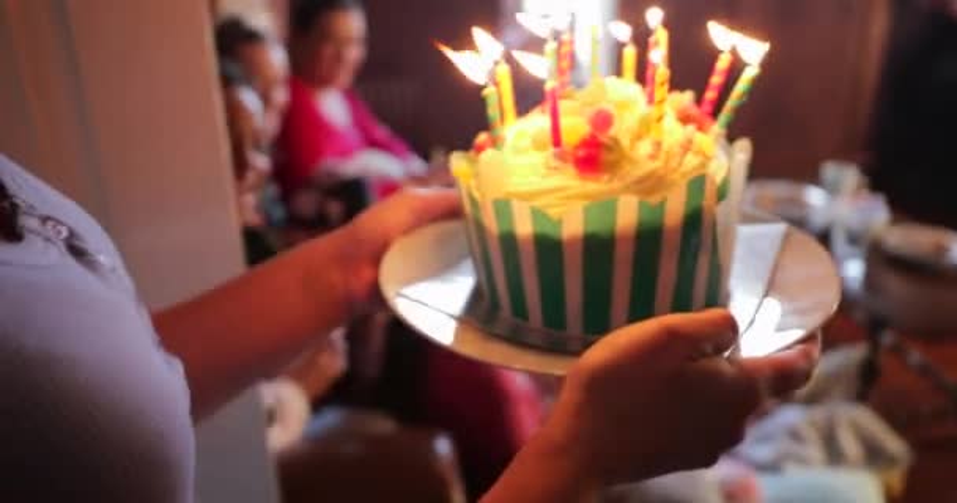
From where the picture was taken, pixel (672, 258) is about thirty-six inches away.
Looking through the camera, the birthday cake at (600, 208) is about thirty-four inches away.
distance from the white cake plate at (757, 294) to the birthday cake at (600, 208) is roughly five inches
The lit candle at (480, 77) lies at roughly thirty-five inches from the camera.
